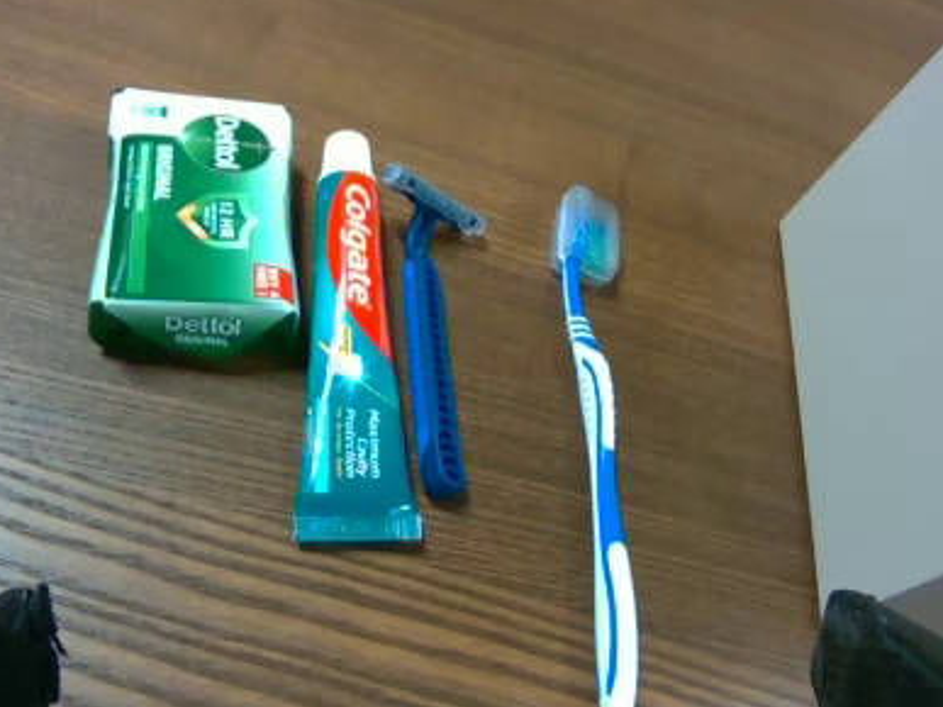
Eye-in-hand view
the green-and-white Dettol soap pack @ x=191, y=298 width estimate:
51 millimeters.
the blue plastic disposable razor @ x=442, y=457 range from camera:
229 millimeters.
sensor-to-green-and-white Dettol soap pack @ x=191, y=298 distance:
212 millimeters.
